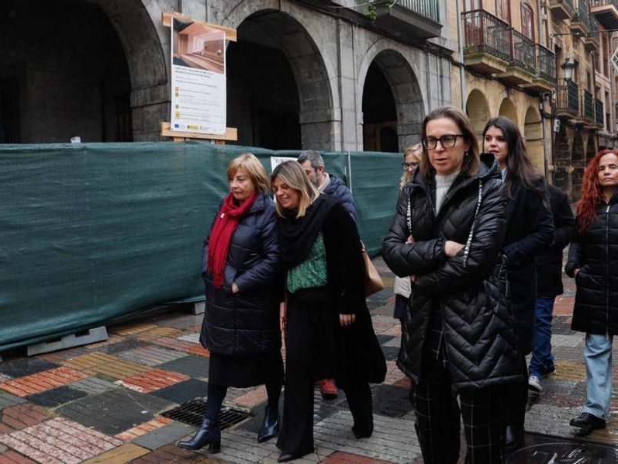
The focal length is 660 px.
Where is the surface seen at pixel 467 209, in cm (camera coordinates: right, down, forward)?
(65, -9, 274)

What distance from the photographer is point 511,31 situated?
1950cm

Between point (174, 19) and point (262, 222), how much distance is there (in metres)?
6.13

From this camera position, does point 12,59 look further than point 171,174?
Yes

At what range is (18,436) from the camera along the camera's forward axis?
4069 mm

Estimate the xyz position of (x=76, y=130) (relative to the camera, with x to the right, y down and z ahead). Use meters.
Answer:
(-4.03, -1.75, 11.39)

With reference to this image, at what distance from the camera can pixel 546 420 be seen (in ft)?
13.5

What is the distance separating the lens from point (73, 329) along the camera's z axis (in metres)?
5.99

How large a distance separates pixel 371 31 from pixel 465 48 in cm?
506

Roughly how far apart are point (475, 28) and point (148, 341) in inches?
591

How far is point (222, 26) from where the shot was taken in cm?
982

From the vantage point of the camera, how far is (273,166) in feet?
28.5

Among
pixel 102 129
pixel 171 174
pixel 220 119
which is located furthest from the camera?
pixel 102 129

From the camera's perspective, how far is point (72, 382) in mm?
5111

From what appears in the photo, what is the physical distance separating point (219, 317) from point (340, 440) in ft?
3.32

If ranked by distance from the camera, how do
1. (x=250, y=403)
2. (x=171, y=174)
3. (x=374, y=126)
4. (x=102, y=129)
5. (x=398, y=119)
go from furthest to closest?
(x=374, y=126) → (x=398, y=119) → (x=102, y=129) → (x=171, y=174) → (x=250, y=403)

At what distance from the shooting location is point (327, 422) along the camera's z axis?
13.8 ft

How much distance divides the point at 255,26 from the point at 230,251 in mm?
10482

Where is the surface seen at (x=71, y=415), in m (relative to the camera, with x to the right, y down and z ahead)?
(-1.59, 1.23, 4.41)

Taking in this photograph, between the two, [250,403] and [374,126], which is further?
[374,126]

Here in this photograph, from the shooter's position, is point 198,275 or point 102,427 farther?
point 198,275

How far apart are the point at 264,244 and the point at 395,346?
105 inches

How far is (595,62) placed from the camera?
33.4 meters
